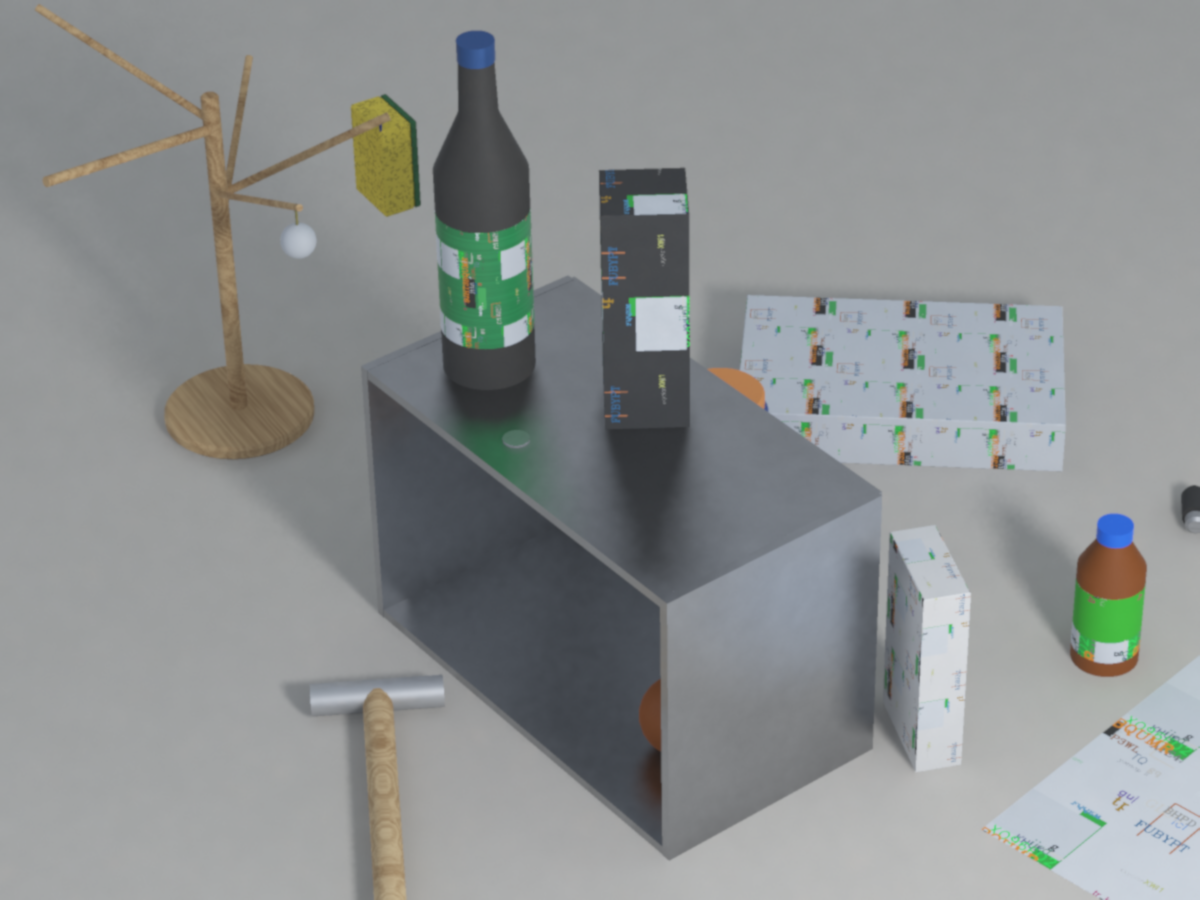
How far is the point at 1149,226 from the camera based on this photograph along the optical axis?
137.58 inches

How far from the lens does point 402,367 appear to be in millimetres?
2866

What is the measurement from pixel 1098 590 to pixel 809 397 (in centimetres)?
40.1

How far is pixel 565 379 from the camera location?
2.85 meters

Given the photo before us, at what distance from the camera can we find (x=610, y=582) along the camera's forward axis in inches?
119.49

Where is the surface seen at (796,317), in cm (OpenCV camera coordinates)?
(18.3, -12.4, 328.2)

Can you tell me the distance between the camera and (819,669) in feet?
9.08

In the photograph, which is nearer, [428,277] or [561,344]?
[561,344]

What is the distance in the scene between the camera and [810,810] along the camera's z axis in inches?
110.51

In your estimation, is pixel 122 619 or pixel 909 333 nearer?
pixel 122 619

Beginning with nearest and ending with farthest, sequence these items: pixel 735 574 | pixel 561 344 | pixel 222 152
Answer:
pixel 735 574 < pixel 561 344 < pixel 222 152

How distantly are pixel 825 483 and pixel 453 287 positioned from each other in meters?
0.34

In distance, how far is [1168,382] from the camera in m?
3.28

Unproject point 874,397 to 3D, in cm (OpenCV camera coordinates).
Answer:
(24.8, -4.7, 317.5)

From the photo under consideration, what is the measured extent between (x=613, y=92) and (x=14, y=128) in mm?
631

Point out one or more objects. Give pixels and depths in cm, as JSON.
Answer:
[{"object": "box", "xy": [926, 647], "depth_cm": 276.5}]

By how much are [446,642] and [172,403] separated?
0.44m

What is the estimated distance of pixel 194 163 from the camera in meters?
3.62
